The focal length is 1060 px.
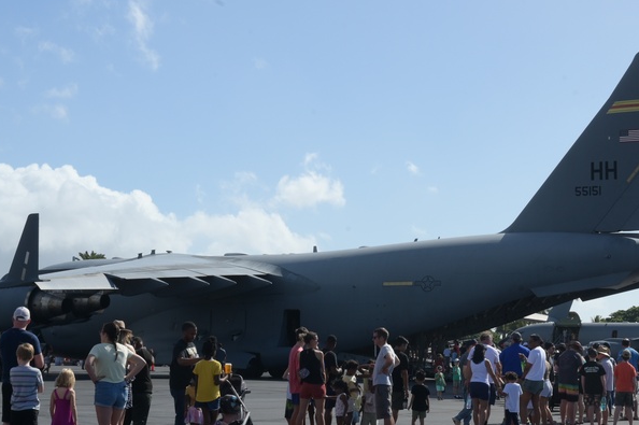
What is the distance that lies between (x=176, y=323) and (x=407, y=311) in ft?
24.1

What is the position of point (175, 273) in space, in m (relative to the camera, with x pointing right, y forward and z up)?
(-3.89, 29.00, -1.66)

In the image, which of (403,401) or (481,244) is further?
(481,244)

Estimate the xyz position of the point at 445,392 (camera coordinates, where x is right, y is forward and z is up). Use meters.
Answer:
(3.38, 28.28, -4.80)

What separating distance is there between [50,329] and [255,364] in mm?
7117

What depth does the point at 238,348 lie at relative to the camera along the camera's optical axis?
1241 inches

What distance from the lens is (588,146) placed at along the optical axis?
26738 millimetres

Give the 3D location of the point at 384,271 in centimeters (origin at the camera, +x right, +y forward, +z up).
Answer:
(181, 2938, -164)

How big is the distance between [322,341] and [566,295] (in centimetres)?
778

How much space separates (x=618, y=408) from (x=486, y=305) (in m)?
10.4

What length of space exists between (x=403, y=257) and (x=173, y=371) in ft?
54.2

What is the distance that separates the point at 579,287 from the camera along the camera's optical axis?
26410mm

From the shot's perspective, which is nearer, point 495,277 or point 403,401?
point 403,401

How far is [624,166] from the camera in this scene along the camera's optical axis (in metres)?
26.3

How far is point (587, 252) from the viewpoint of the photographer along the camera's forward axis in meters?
26.1

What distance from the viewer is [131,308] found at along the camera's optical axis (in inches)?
1273

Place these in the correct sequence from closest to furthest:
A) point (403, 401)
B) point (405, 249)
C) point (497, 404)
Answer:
point (403, 401) < point (497, 404) < point (405, 249)

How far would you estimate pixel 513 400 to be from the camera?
15946 mm

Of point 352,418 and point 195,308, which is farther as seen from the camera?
point 195,308

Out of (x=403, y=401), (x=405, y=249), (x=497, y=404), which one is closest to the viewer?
(x=403, y=401)

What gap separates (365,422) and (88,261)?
19.7 metres

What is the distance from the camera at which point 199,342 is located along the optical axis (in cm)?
3238

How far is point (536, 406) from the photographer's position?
16992 millimetres
